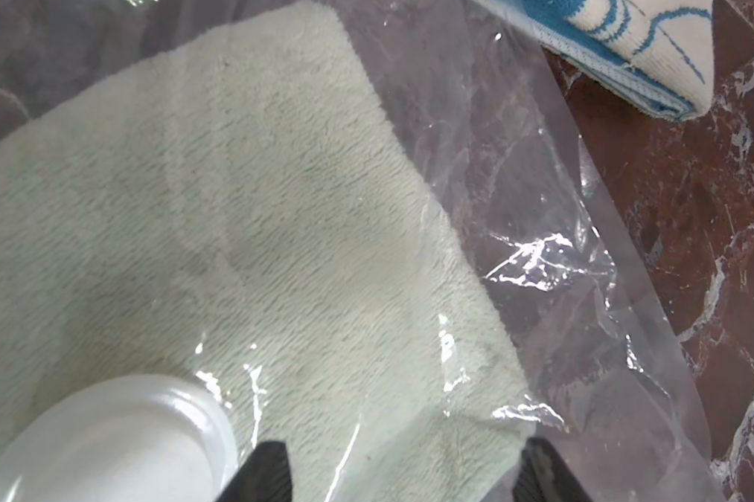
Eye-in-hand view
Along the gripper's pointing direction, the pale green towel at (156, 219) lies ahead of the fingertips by 7.1 centimetres.
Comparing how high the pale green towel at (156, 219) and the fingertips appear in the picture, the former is higher.
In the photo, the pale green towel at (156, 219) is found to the left of the gripper.
